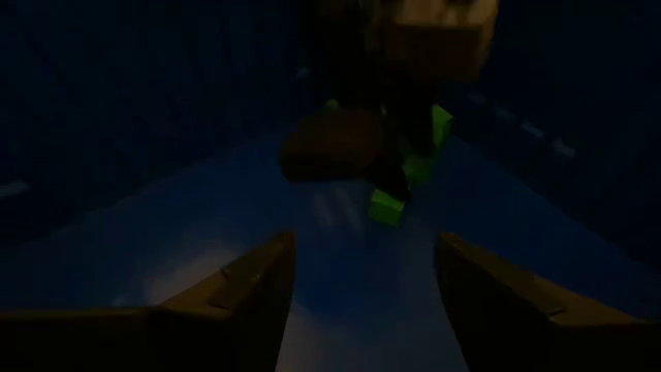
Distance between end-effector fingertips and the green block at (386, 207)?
197 millimeters.
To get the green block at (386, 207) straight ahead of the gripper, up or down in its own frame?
Down.
